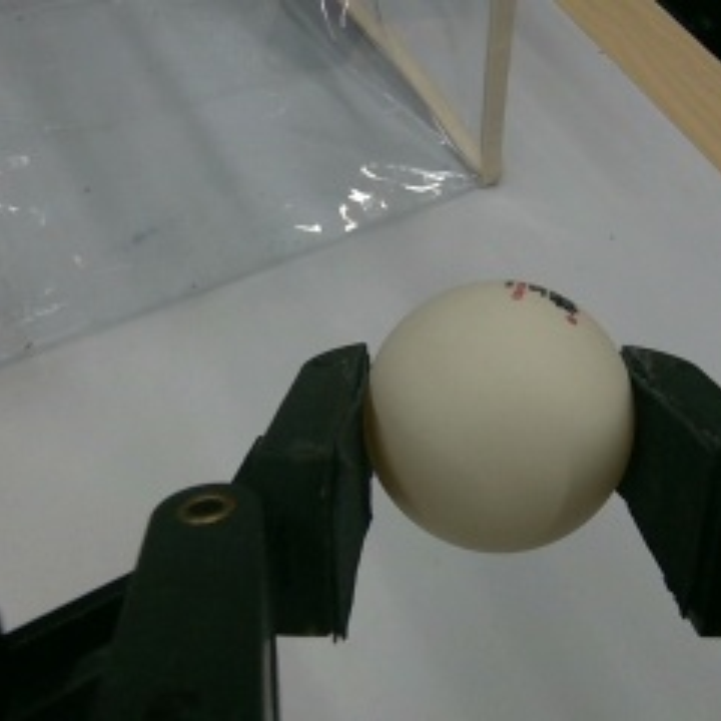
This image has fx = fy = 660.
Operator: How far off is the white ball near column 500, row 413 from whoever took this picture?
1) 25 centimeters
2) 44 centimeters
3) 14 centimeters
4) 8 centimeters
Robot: 4
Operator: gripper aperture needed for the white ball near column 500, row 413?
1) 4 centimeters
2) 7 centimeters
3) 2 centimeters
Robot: 1
